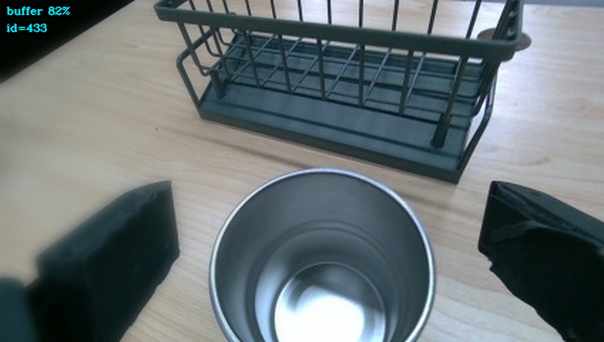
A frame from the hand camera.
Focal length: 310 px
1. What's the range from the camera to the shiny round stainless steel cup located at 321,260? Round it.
17 cm
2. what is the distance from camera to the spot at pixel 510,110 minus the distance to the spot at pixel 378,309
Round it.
10 cm
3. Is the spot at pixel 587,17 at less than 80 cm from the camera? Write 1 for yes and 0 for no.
1
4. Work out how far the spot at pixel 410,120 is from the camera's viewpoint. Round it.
23 cm
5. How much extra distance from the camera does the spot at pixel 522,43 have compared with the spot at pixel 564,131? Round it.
8 cm
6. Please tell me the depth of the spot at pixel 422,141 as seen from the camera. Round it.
22 cm
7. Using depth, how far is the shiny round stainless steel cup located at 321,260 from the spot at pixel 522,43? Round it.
32 cm
